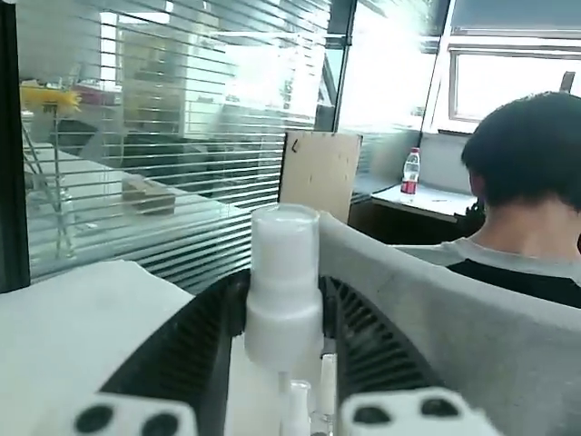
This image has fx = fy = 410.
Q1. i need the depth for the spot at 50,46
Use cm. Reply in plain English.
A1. Along the camera's viewing axis, the spot at 50,46 is 67.9 centimeters out.

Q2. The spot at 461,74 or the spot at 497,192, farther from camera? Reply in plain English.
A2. Looking at the spot at 461,74 and the spot at 497,192, the one further back is the spot at 461,74.

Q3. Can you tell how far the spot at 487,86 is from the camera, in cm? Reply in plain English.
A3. The spot at 487,86 sits 205.7 centimeters from the camera.

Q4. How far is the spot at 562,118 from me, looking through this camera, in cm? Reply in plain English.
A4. The camera sees the spot at 562,118 at a depth of 49.8 centimeters.

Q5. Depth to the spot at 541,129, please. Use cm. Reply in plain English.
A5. From where the picture was taken, the spot at 541,129 is about 50.2 centimeters away.

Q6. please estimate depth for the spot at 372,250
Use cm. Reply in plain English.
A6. Measured from the camera, the spot at 372,250 is 50.2 centimeters away.

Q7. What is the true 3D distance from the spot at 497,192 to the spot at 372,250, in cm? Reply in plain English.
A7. Straight-line distance, the spot at 497,192 to the spot at 372,250: 18.8 centimeters.

